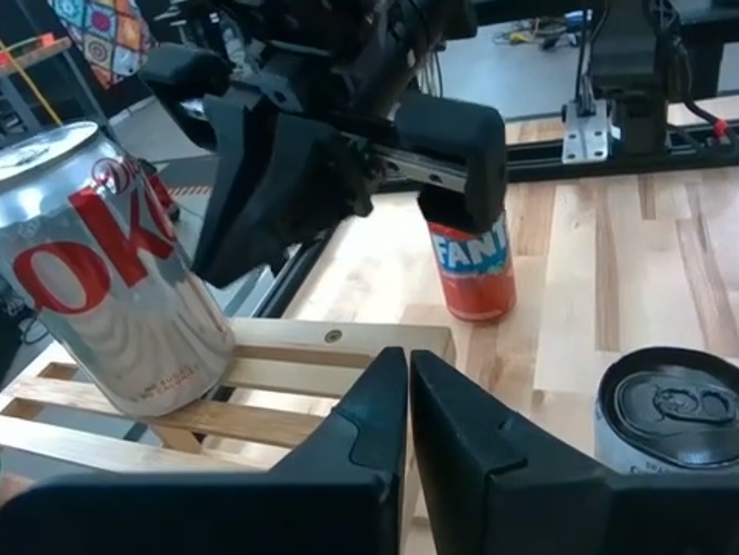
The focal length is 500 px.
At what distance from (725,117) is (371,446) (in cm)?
72.9

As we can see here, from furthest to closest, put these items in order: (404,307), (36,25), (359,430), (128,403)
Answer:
(36,25) → (404,307) → (128,403) → (359,430)

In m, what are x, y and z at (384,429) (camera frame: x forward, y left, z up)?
(0.068, -0.002, -0.021)

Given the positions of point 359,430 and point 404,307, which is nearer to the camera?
point 359,430

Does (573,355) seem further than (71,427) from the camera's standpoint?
Yes

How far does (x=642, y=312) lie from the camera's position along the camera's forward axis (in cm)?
42.1

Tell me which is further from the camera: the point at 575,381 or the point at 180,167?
the point at 180,167

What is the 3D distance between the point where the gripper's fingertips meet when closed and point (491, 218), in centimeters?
11.8

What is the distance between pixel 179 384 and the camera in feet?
0.750

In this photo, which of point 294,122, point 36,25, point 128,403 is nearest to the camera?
point 294,122

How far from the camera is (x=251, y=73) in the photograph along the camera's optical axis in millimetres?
230

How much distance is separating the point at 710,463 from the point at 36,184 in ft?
0.818

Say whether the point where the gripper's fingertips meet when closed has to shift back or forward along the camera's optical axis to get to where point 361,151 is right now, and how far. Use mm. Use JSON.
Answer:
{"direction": "forward", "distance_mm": 102}

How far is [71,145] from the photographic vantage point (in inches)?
7.10

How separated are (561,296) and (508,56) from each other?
380.8 cm

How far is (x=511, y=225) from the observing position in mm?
566

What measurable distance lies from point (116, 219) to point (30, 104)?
418.5 cm

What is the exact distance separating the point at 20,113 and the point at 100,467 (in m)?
4.152

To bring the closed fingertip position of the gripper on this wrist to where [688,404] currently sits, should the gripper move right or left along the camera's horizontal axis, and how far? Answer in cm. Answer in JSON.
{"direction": "right", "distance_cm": 10.9}

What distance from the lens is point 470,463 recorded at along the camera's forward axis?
0.064 metres

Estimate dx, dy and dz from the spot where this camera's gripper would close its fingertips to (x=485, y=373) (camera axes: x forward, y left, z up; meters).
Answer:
(0.305, -0.088, -0.060)

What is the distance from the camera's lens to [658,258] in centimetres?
46.6

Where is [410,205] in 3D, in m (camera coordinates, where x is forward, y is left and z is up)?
(0.661, -0.053, 0.094)

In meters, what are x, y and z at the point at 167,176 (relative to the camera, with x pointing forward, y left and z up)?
(3.547, 1.452, 0.722)

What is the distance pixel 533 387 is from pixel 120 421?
292 millimetres

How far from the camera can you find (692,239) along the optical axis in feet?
1.547

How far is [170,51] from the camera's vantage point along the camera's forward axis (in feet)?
0.809
